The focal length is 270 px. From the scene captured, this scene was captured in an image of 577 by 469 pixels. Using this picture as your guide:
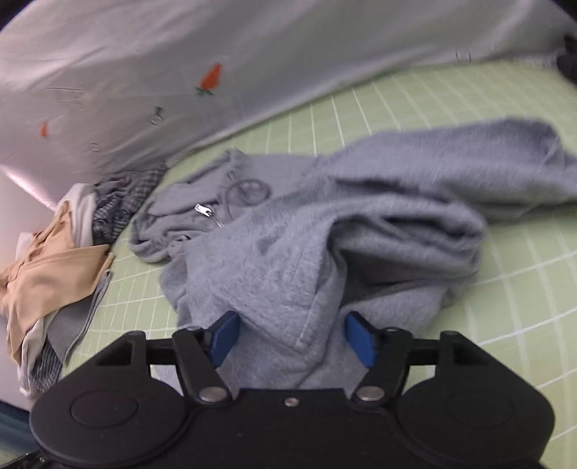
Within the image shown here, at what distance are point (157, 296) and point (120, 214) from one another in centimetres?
27.2

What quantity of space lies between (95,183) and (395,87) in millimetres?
711

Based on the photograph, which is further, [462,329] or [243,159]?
[243,159]

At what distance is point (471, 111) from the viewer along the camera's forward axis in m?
0.256

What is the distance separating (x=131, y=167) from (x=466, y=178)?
630 mm

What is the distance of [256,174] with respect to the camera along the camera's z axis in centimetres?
33.5

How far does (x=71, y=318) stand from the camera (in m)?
0.358

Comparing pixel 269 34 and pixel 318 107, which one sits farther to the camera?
pixel 318 107

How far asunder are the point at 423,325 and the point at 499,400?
0.302 feet

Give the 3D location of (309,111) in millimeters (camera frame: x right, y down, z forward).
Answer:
(24, -223, 392)

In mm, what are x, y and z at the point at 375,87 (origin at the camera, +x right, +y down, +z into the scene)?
(129, -263, 363)

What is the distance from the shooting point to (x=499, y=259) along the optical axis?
161mm

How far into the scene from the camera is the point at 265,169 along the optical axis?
1.114 feet

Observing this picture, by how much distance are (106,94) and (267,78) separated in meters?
0.303

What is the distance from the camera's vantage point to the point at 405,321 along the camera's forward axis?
0.134m

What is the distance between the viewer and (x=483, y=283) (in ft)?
0.525

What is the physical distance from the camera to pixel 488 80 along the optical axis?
273 millimetres

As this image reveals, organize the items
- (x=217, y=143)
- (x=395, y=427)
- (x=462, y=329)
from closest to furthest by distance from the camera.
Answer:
1. (x=395, y=427)
2. (x=462, y=329)
3. (x=217, y=143)

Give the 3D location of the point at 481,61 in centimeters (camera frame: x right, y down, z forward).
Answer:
(32.7, -33.1, 29.7)

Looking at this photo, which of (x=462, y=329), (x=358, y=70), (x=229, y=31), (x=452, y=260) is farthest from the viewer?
(x=358, y=70)

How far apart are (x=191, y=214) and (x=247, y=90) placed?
239 mm

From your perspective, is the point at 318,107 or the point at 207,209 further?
the point at 318,107

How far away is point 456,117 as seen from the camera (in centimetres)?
26.2
